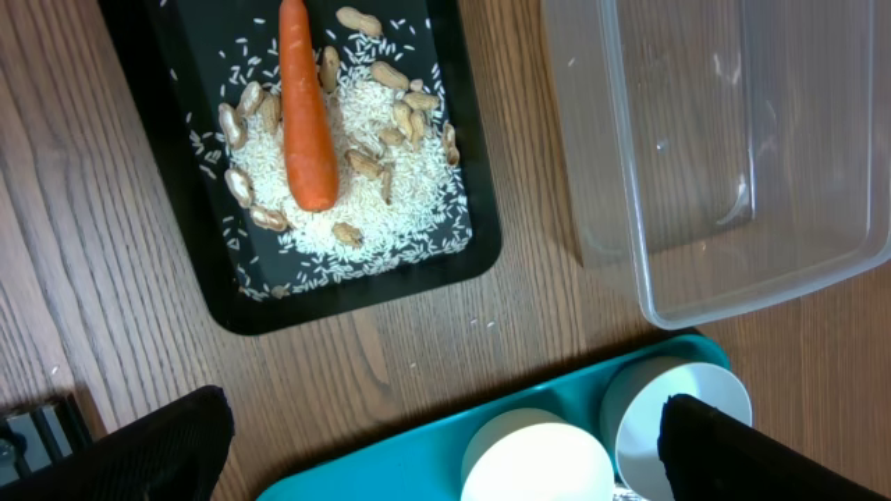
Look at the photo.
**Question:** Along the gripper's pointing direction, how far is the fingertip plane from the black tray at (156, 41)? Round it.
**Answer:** Still 22 cm.

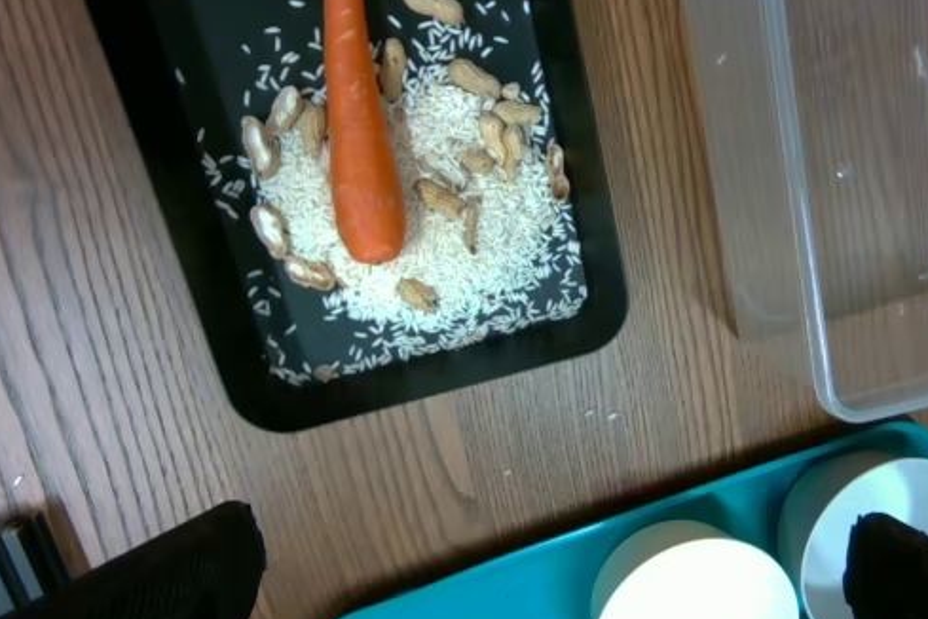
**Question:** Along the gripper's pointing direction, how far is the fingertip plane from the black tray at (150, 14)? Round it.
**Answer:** Still 23 cm.

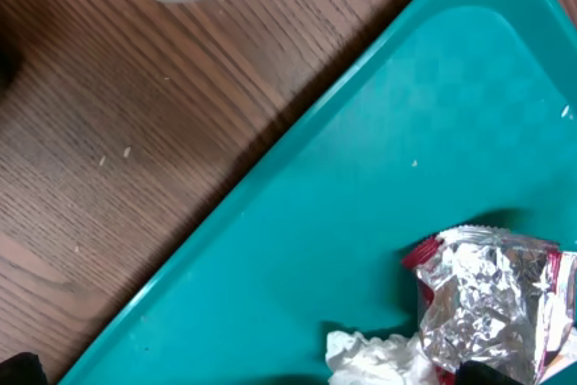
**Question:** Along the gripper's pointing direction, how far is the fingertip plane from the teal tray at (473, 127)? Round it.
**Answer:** Still 16 cm.

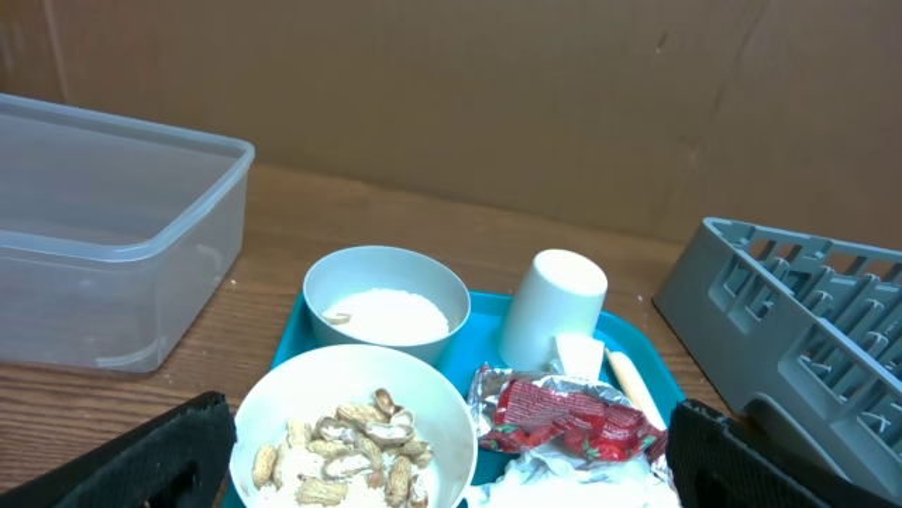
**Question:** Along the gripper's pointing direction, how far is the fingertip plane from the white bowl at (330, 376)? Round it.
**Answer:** Still 14 cm.

